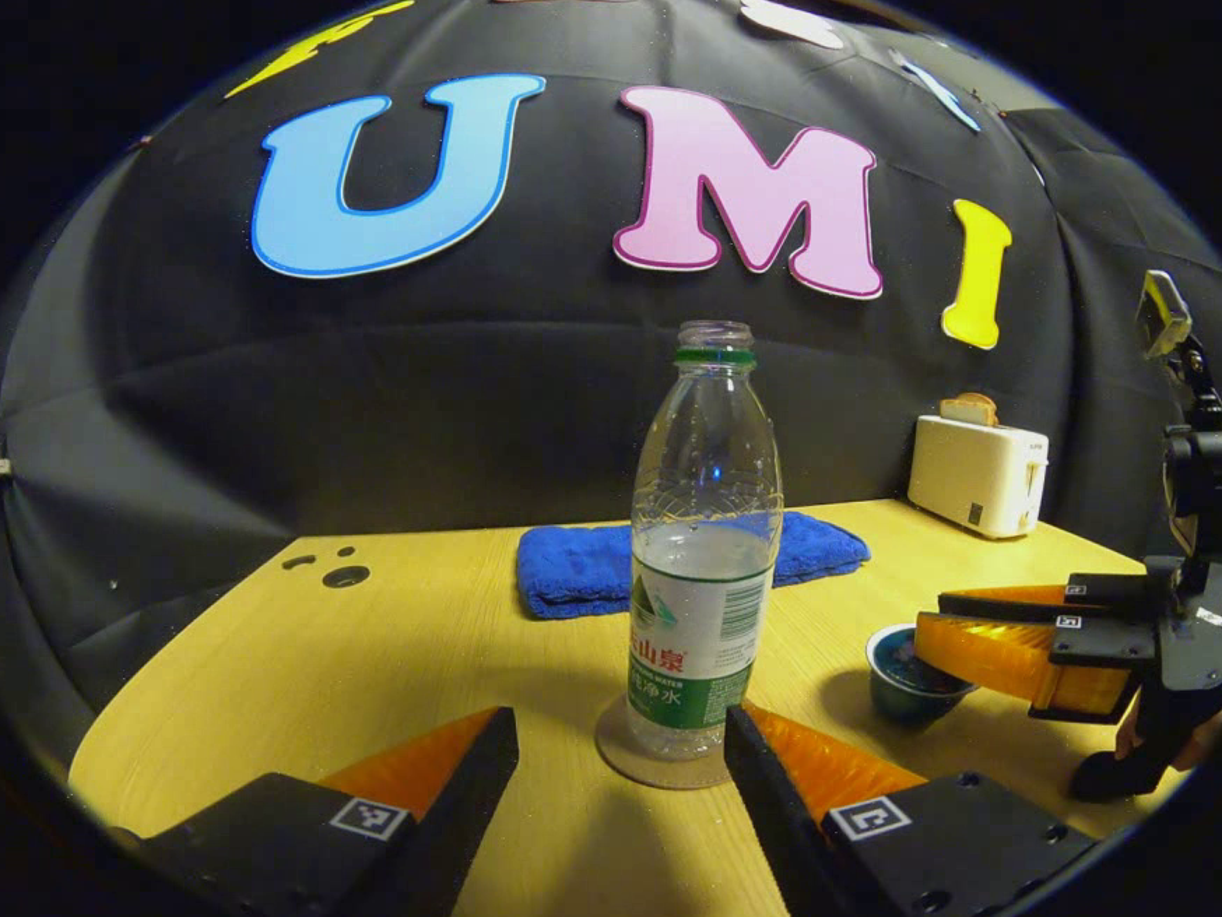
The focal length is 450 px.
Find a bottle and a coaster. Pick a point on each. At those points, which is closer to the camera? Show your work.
Bottle: at (705, 523), depth ≈ 15.9 cm
Coaster: at (674, 775), depth ≈ 19.5 cm
Comparison: 15.9 < 19.5
Answer: bottle
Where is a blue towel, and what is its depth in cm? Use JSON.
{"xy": [575, 572], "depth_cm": 39.0}
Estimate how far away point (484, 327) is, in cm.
40.2
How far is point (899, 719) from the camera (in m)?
0.203
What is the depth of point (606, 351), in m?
0.442
